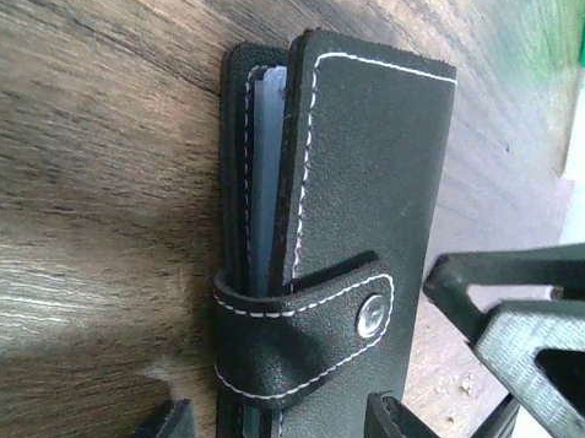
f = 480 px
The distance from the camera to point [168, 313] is 9 centimeters.
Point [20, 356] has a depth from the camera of 6 centimeters.
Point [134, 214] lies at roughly 8 centimeters from the camera.
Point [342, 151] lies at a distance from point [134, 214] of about 4 centimeters.
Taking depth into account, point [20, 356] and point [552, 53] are 37 centimeters apart.
